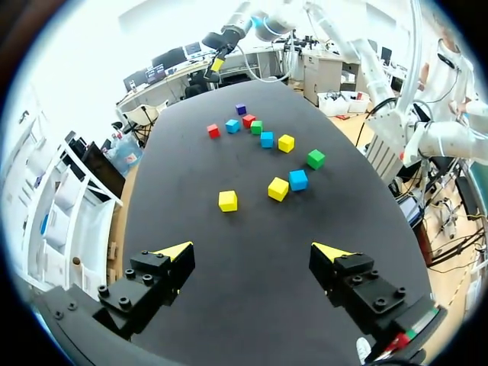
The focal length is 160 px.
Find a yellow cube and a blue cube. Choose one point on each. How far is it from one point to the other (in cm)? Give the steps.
Yellow cube: at (278, 187), depth ≈ 30.5 cm
Blue cube: at (297, 178), depth ≈ 31.1 cm
Gap in the image plane ≈ 4.3 cm
Depth gap = 31.1 - 30.5 = 0.6 cm
Distance = sqrt(gap in the image plane^2 + depth gap^2) = sqrt(4.3^2 + 0.6^2) = 4.3 cm
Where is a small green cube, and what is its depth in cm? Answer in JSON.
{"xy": [316, 159], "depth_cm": 33.3}
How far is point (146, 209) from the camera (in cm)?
35.4
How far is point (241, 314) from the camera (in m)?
0.202
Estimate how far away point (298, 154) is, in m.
0.390
